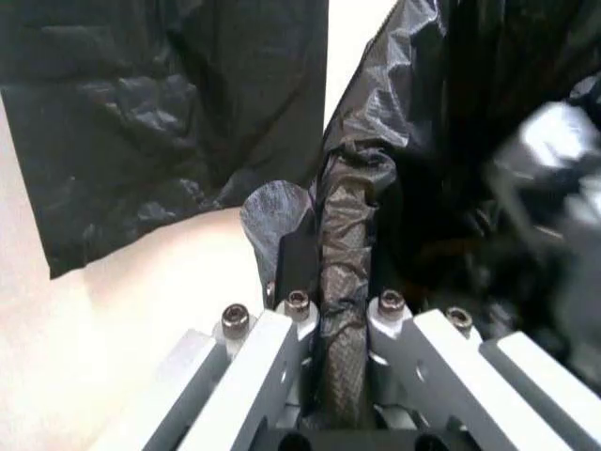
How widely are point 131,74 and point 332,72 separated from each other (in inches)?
10.20

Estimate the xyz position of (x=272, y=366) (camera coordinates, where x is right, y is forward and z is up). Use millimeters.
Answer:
(-6, 73, -25)

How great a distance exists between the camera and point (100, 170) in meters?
0.273

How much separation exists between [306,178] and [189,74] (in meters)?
0.171

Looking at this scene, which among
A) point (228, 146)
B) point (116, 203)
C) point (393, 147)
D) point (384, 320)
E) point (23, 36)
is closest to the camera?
point (384, 320)

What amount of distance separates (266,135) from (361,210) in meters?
0.293

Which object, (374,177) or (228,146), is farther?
(228,146)

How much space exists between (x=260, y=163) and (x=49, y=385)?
319 mm

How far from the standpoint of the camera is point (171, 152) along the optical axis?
334mm

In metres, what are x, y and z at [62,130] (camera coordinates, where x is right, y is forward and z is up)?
(-0.186, 0.239, 0.058)

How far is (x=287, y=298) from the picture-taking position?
10.2 cm

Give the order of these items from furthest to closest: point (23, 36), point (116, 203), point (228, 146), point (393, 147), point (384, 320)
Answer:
point (228, 146), point (116, 203), point (23, 36), point (393, 147), point (384, 320)

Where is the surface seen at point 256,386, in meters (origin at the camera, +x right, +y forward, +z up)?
(-0.009, 0.067, -0.026)

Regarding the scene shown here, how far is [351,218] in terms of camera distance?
10.5cm

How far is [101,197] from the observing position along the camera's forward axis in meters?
0.279

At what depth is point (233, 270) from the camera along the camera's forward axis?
44.0cm

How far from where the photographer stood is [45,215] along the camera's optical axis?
0.239 m

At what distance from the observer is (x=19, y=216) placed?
11.76 inches

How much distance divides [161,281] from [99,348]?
3.70 inches

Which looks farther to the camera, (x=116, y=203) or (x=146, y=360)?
(x=146, y=360)

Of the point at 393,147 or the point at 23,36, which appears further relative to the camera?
the point at 23,36

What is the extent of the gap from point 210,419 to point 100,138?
27.4 cm

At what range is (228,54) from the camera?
0.330m
